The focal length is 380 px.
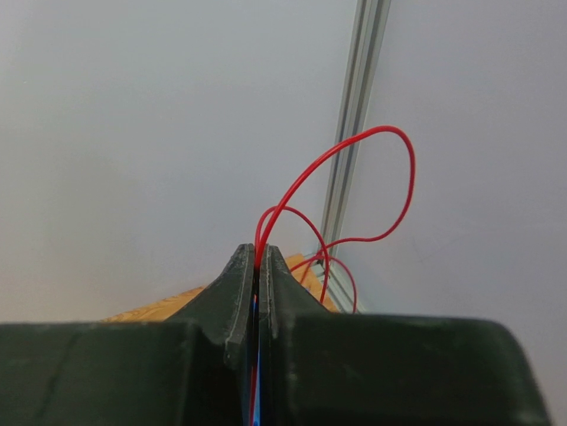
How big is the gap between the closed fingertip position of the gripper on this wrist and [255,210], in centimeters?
53.1

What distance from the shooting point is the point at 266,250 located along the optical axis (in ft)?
0.44

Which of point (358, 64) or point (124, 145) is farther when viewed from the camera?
point (358, 64)

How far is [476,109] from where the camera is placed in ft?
1.41

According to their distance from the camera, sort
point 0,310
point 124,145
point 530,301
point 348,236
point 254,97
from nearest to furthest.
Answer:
point 530,301 → point 124,145 → point 254,97 → point 0,310 → point 348,236

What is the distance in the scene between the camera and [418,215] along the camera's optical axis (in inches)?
22.08

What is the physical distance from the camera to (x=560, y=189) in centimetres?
37.5

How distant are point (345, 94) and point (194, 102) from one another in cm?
23.7

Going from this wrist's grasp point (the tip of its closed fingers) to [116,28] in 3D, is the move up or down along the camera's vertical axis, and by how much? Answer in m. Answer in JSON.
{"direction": "up", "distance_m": 0.216}

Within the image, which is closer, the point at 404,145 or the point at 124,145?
the point at 124,145

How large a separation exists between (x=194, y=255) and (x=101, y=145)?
0.920 ft

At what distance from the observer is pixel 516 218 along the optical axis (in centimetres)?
42.4

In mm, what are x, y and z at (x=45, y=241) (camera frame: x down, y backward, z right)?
(41, -523, -344)

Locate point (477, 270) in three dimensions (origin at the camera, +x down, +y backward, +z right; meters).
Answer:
(0.071, -0.489, 0.240)

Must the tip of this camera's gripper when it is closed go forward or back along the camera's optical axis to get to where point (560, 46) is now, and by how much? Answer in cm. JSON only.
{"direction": "forward", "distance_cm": 19.5}

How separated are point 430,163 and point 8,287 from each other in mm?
636

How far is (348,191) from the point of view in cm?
71.0

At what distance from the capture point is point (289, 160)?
637 millimetres

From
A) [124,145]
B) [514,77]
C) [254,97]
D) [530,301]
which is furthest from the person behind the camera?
[254,97]

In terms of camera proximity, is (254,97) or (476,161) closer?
(476,161)

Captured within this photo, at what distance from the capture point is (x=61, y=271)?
571 mm

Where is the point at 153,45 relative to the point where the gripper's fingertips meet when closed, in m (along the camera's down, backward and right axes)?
(-0.207, -0.274, -0.137)

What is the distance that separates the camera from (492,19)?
15.33 inches

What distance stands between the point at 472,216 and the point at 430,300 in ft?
0.56

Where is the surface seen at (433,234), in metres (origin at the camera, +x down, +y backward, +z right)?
(0.029, -0.544, 0.207)

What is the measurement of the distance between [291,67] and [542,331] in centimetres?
43.4

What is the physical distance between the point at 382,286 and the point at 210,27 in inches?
19.99
